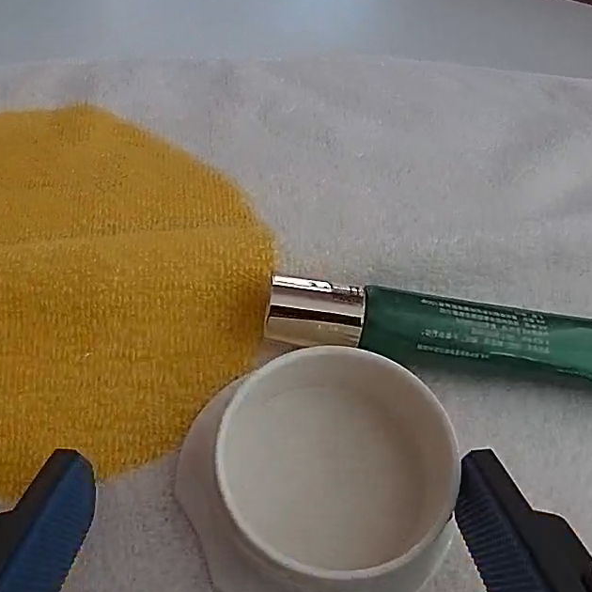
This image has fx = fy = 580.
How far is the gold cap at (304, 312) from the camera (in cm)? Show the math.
True size ≈ 2.3 cm
Endpoints: (269, 307), (364, 321)
Apparent size = √((364 − 269)² + (321 − 307)²) = 96 px
Depth = focal length × true size ÷ apparent size = 580 × 2.3 ÷ 96 = 13.9 cm
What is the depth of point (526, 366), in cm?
13.9
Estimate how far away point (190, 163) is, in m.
0.181
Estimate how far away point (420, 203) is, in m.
0.182
